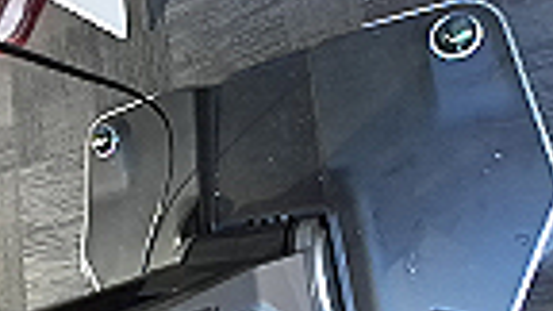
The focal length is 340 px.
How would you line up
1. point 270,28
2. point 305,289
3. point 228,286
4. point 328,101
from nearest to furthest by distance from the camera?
point 228,286, point 305,289, point 328,101, point 270,28

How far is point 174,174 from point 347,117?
0.891 feet

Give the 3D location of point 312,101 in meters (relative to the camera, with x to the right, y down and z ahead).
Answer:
(0.052, -0.076, 0.479)

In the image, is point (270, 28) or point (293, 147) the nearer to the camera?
point (293, 147)

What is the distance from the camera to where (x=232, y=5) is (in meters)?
0.799

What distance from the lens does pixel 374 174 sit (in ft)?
1.371

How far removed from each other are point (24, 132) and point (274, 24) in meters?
0.857

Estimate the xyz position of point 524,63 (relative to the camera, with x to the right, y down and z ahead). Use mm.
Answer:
(445, -166, 610)

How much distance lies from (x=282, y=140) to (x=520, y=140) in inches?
11.18

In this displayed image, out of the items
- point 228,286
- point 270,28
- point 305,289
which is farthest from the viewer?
point 270,28

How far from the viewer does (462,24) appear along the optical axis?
0.414m

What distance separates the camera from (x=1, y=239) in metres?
1.044

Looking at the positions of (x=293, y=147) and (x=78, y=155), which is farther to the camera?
(x=78, y=155)

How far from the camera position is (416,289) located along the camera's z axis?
368mm

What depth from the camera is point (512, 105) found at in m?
0.378

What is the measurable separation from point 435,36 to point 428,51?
2.0 cm

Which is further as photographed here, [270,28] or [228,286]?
[270,28]

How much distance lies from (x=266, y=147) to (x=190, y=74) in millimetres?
432

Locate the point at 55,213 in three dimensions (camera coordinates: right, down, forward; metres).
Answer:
(-0.653, 0.170, 0.972)

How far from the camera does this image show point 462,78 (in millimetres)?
403

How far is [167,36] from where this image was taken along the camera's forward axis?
85.7cm

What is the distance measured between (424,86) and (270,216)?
0.847 ft

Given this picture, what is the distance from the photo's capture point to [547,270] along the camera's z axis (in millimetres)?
588
